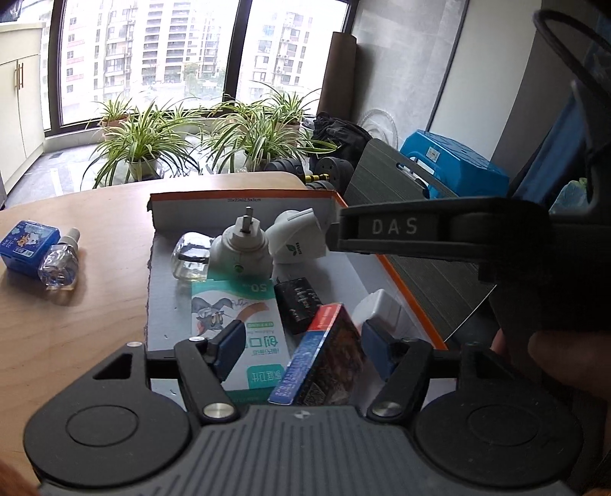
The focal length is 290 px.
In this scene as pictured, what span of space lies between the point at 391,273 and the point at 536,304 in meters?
0.18

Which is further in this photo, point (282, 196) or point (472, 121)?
point (472, 121)

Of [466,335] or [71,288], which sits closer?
[71,288]

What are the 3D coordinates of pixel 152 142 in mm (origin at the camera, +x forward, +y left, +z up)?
(926, 591, 462)

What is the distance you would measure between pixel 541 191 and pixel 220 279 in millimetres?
874

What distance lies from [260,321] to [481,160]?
841mm

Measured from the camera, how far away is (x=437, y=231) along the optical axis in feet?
0.27

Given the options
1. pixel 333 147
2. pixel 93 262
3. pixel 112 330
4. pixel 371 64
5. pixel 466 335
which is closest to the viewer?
pixel 112 330

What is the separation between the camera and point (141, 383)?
0.225 ft

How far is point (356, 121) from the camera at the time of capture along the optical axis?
5.062 feet

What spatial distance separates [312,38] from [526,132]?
4.768ft

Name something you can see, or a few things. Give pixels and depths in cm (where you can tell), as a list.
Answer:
- card box (325,366)
- flat plaster box (244,317)
- wooden worktop (76,305): 20.4 cm
- black adapter (299,303): 23.9 cm
- clear glass bottle (190,261)
- white charger (378,309)

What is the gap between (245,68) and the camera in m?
1.45

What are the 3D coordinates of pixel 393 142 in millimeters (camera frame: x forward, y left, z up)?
(1309, -445, 602)

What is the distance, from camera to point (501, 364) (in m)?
0.08

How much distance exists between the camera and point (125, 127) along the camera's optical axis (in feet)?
3.12

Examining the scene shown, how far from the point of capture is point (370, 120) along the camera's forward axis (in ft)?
4.67

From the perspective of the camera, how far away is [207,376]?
80 millimetres
